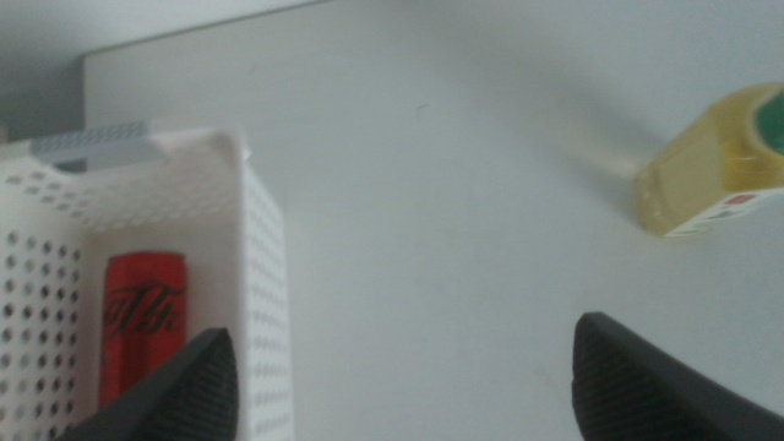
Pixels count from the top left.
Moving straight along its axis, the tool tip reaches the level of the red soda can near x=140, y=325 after 0.215 meters.
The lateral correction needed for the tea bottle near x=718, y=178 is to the right.
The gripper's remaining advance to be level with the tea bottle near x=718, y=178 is 0.202 meters.
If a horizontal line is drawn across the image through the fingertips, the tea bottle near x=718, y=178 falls above it.
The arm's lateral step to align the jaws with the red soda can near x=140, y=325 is 0.168 meters left.
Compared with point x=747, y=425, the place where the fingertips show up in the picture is higher.
